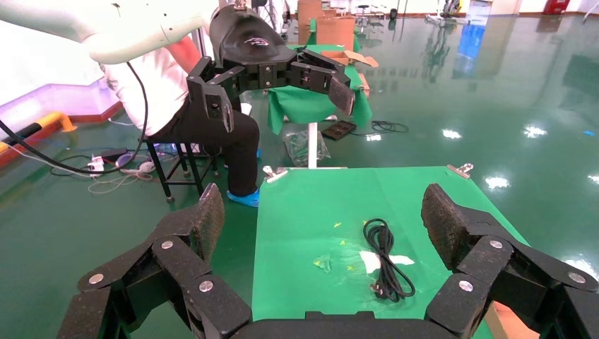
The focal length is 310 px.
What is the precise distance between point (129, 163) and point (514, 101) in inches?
128.65

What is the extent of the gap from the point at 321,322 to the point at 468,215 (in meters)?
0.079

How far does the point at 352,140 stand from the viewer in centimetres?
224.8

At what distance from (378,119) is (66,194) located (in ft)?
7.279

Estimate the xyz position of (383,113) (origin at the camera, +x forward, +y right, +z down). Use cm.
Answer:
(261.0, 69.8, -50.5)

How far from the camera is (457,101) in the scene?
282.8 cm

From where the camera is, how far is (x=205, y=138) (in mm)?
1195

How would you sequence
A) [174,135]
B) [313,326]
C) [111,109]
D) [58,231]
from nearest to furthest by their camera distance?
[313,326], [174,135], [58,231], [111,109]

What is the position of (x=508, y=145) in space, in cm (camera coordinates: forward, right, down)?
(218.8, 148.5, -19.4)

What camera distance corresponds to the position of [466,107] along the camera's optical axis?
2.712 m

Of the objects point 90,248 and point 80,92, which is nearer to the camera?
point 90,248

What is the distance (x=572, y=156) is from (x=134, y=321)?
2.739 metres

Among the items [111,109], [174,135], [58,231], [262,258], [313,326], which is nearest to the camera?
[313,326]

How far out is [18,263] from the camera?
140.3cm

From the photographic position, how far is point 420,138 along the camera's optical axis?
2.274m

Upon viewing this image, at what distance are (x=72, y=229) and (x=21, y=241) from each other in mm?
221

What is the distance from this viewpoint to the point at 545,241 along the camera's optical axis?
1.462m

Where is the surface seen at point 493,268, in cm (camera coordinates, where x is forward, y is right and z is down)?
(8.5, 5.3, 2.7)

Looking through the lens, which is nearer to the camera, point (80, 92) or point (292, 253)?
point (292, 253)

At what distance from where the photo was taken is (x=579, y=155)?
208.1 cm

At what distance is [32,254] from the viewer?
1.443 metres

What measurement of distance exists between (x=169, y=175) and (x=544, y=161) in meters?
2.406

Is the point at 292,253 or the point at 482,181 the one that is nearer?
the point at 292,253
